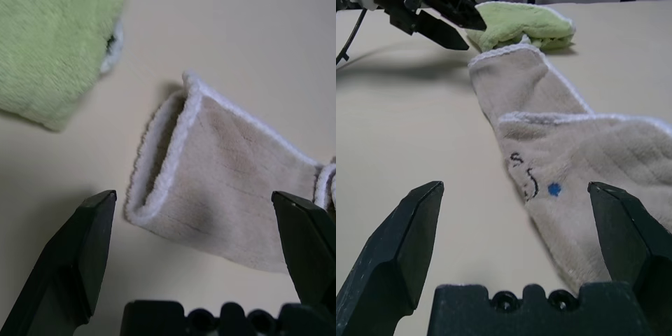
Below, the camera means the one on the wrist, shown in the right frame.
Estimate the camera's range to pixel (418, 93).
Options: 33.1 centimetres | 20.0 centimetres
33.1 centimetres
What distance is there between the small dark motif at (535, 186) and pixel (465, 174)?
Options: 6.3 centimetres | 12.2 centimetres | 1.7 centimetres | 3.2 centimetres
6.3 centimetres
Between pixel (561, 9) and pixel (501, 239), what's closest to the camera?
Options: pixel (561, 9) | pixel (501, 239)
pixel (501, 239)
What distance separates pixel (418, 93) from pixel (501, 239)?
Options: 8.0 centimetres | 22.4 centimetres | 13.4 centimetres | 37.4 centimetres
22.4 centimetres
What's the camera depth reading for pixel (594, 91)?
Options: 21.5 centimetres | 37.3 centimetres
37.3 centimetres
